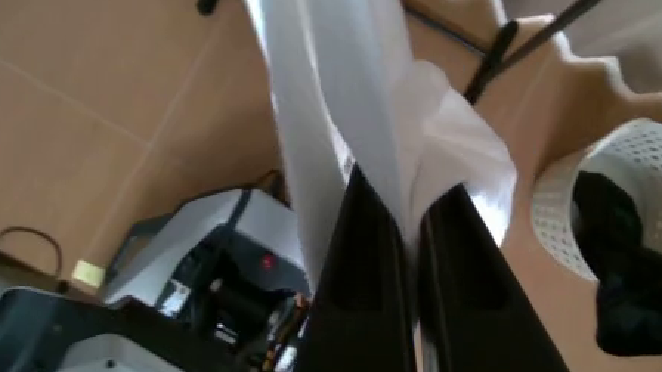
(1) Tell me how far into the scene the spot at x=603, y=86 sits, measured from the camera. Give it in m. Just the number.
Solution: 1.30
(2) Tell me how far into the scene the spot at x=84, y=86 sits, measured from the camera. Give it in m. Just the number.
Solution: 1.36
(3) Tell me how far into the scene the spot at x=22, y=149 sits, measured from the camera. Give it in m. Just the number.
Solution: 1.37
(4) Tell me how far into the scene the spot at x=73, y=226 sits, measured from the camera. Give it in m. Just the number.
Solution: 1.38
(5) Tell me how far into the scene the spot at x=606, y=211 sits, measured from the camera. Give it in m. Just the number.
Solution: 1.27
(6) Tell me how far into the scene the spot at x=183, y=340 sits, measured from the camera. Give it in m. Just the number.
Solution: 0.48
